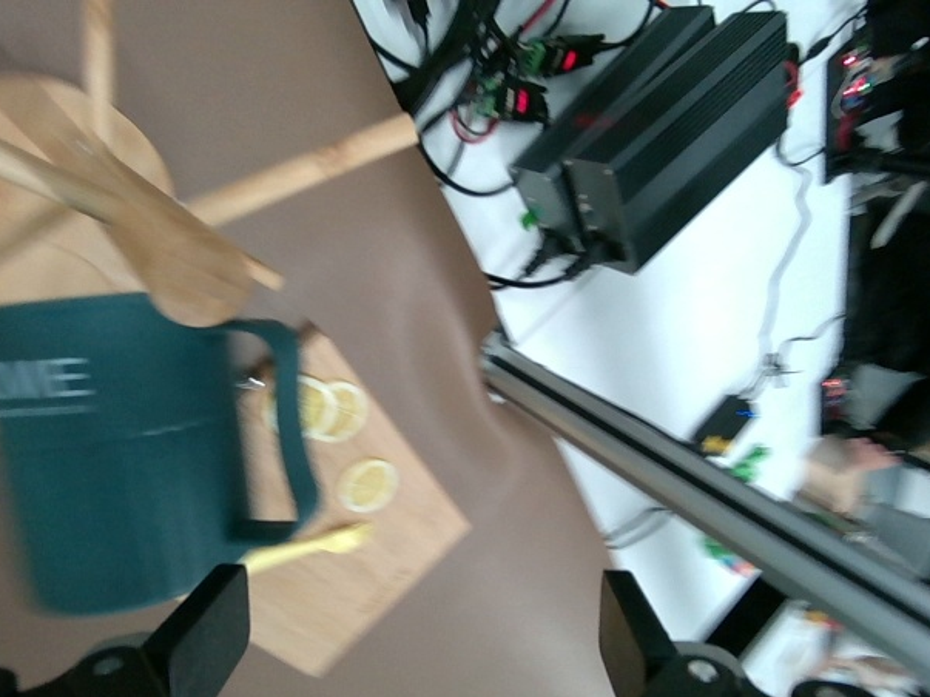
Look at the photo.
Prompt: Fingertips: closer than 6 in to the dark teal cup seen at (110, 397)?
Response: yes

